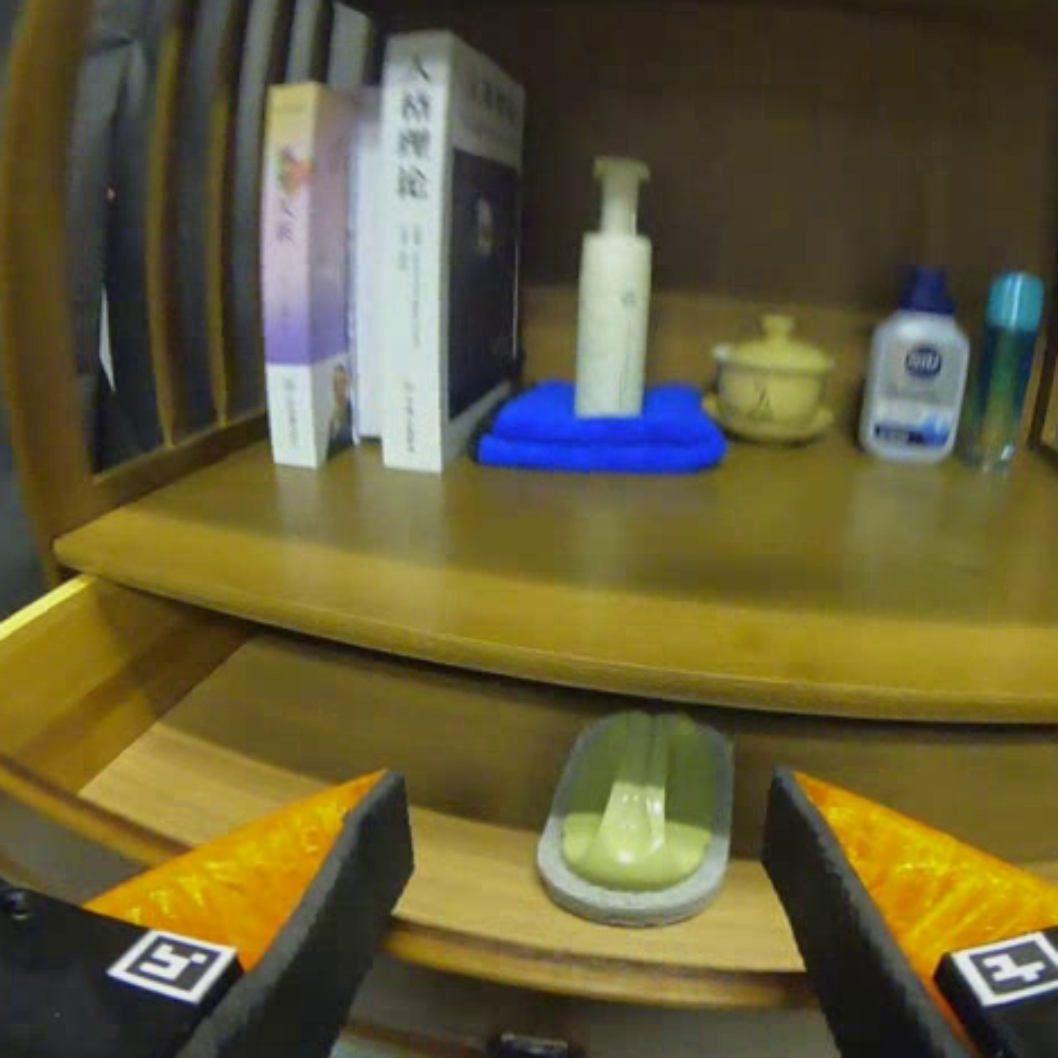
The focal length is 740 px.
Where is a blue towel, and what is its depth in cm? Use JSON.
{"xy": [654, 444], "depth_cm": 39.9}
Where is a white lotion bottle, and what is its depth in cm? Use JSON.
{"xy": [616, 252], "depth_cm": 41.7}
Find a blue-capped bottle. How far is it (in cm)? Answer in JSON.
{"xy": [998, 392], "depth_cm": 41.5}
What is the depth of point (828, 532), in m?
0.329
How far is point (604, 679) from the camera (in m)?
0.226
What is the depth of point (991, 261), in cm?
46.2
